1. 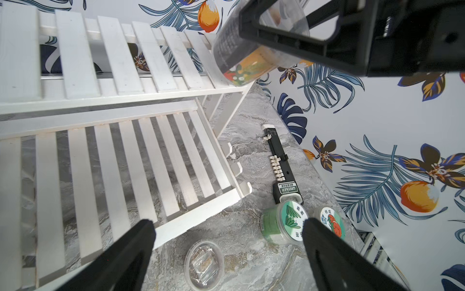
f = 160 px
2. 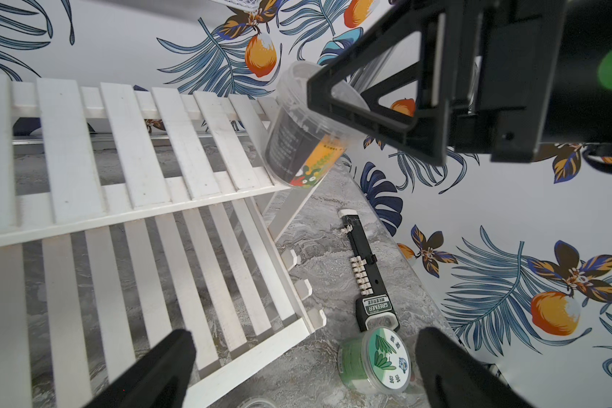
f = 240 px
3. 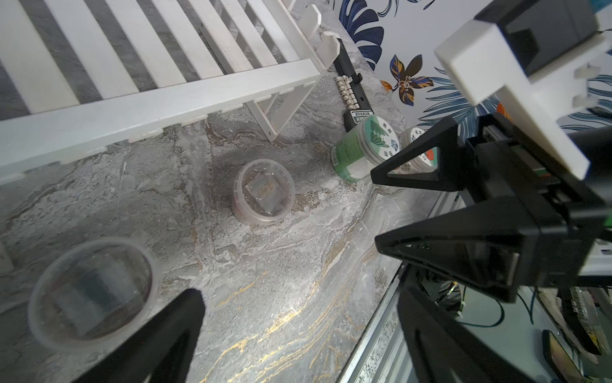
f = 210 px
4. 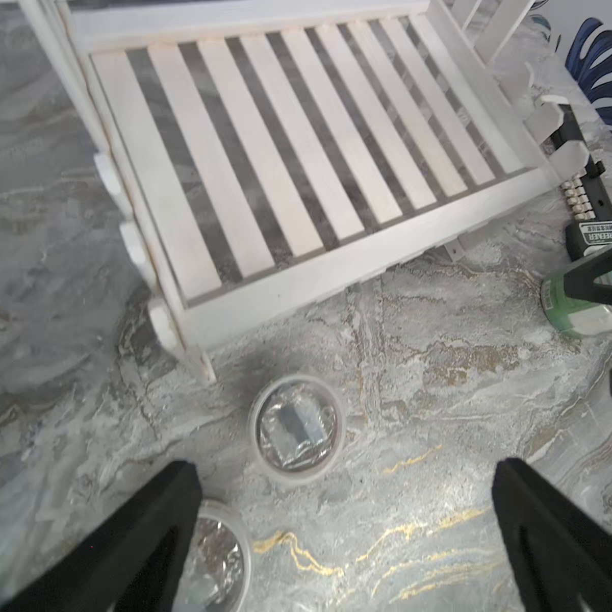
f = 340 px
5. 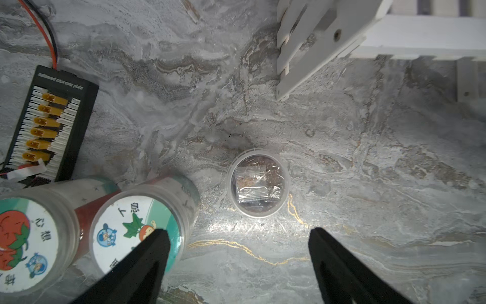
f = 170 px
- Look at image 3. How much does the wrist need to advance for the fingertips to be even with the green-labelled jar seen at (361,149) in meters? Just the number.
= 0.254
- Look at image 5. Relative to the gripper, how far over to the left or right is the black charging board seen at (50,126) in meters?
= left by 0.233
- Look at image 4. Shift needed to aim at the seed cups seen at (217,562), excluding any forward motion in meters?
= left by 0.078, then down by 0.144
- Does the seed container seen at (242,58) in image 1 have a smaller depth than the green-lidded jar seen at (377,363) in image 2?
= yes
